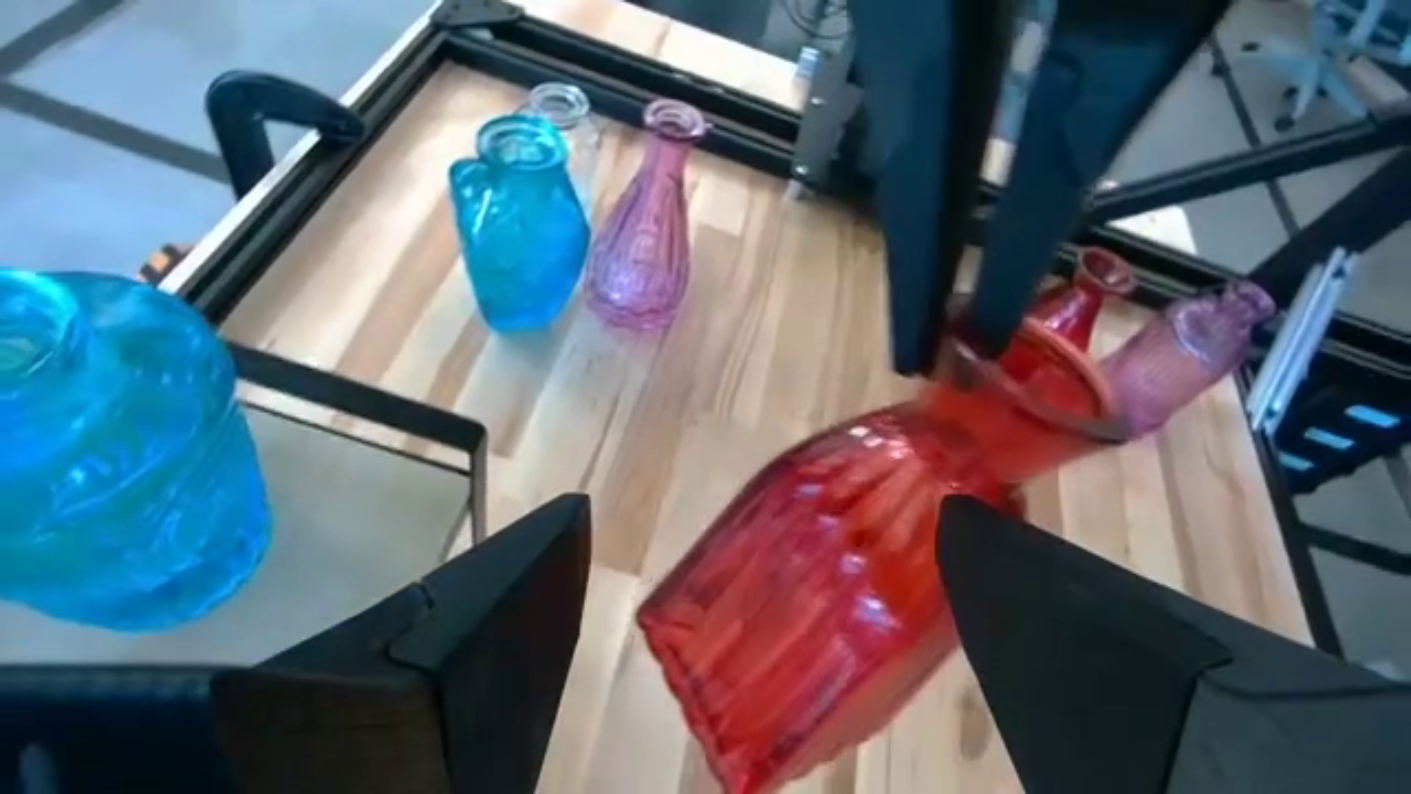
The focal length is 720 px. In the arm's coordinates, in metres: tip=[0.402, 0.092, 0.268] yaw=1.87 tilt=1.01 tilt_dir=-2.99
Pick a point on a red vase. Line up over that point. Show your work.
Red vase: at (796, 616)
Where the gripper would land: (712, 629)
Error right in the image ≈ 0.013 m
Error up in the image ≈ -0.002 m
Image right, in the arm's axes = (cos(yaw), sin(yaw)) = (cos(1.87), sin(1.87)) = (-0.295, 0.956)
Image up, in the arm's axes = (-sin(yaw), cos(yaw)) = (-0.956, -0.295)
Move = error right * image right + error up * image up = 0.013 * (-0.295, 0.956) + (-0.002) * (-0.956, -0.295) = (-0.002, 0.013) m
Goal = tip + move = (0.402, 0.092) + (-0.002, 0.013) = (0.400, 0.105) m
Distance to move = sqrt((-0.002)^2 + 0.013^2) = 0.013 m
Already lined up (within 0.02 m)? 0.013 < 0.02, so yes
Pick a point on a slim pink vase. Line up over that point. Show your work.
Slim pink vase: at (640, 256)
Where the gripper would land: (712, 629)
Error right in the image ≈ -0.008 m
Error up in the image ≈ 0.291 m
Image right, in the arm's axes = (cos(yaw), sin(yaw)) = (cos(1.87), sin(1.87)) = (-0.295, 0.956)
Image up, in the arm's axes = (-sin(yaw), cos(yaw)) = (-0.956, -0.295)
Move = error right * image right + error up * image up = -0.008 * (-0.295, 0.956) + 0.291 * (-0.956, -0.295) = (-0.276, -0.093) m
Goal = tip + move = (0.402, 0.092) + (-0.276, -0.093) = (0.126, -0.001) m
Distance to move = sqrt((-0.276)^2 + (-0.093)^2) = 0.291 m
Already lined up (within 0.02 m)? 0.291 >= 0.02, so no
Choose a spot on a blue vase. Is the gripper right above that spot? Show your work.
Blue vase: at (135, 508)
Where the gripper would land: (712, 629)
Error right in the image ≈ -0.124 m
Error up in the image ≈ 0.023 m
Image right, in the arm's axes = (cos(yaw), sin(yaw)) = (cos(1.87), sin(1.87)) = (-0.295, 0.956)
Image up, in the arm's axes = (-sin(yaw), cos(yaw)) = (-0.956, -0.295)
Move = error right * image right + error up * image up = -0.124 * (-0.295, 0.956) + 0.023 * (-0.956, -0.295) = (0.015, -0.125) m
Goal = tip + move = (0.402, 0.092) + (0.015, -0.125) = (0.417, -0.033) m
Distance to move = sqrt(0.015^2 + (-0.125)^2) = 0.126 m
Lined up (within 0.02 m)? 0.126 >= 0.02, so no
